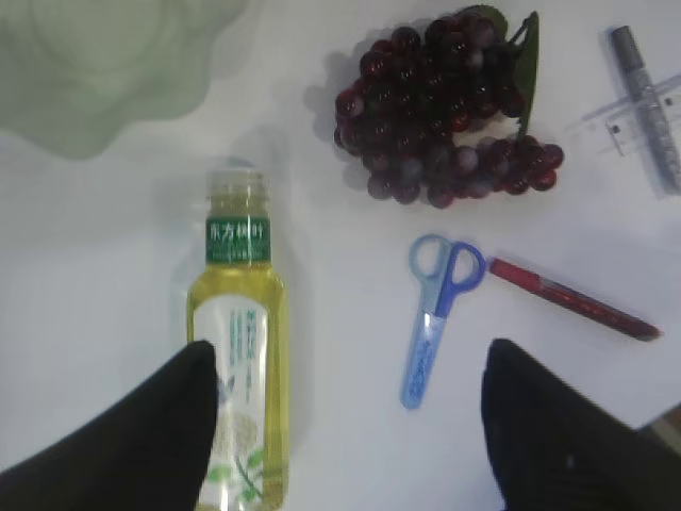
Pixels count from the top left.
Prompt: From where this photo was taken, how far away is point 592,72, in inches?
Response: 15.2 inches.

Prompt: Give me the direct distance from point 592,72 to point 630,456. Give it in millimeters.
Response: 376 millimeters.

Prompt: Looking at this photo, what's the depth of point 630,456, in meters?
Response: 0.074 meters.

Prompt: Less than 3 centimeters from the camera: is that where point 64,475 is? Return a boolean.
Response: False

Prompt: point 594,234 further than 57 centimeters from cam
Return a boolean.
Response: False

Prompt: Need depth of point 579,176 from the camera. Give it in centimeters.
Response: 38.5 centimeters.

